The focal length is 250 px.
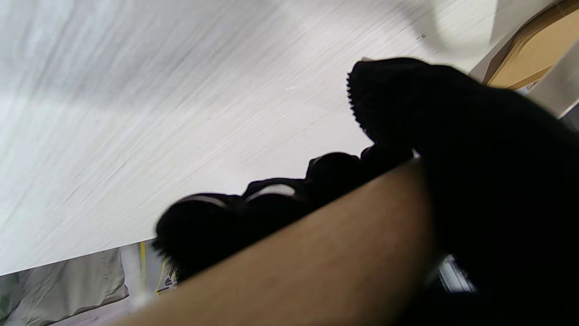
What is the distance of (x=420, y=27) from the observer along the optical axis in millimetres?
159

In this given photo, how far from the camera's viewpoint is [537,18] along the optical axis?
198 millimetres

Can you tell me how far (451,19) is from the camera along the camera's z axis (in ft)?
0.534

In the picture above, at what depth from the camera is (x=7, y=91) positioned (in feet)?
0.340

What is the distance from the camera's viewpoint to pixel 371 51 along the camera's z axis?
0.167 metres

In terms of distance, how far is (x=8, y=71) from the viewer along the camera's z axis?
9.6 centimetres

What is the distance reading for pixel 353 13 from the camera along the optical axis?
131 millimetres
